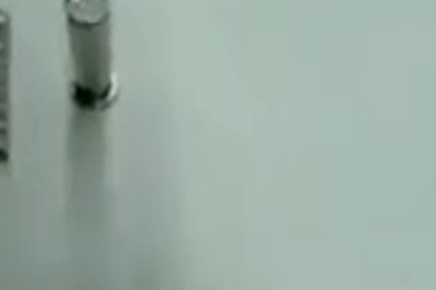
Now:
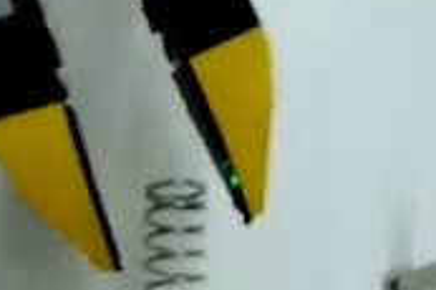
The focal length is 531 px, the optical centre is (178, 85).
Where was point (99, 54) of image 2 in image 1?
out of view
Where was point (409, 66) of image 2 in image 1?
out of view
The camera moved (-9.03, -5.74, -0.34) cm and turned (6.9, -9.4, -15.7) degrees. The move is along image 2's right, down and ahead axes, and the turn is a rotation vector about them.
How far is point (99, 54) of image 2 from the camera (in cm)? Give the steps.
Same point in image 1: out of view, so can't triangulate
Estimated depth ~ 22.0 cm
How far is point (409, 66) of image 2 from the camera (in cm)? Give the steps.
Same point in image 1: out of view, so can't triangulate
Estimated depth ~ 23.1 cm
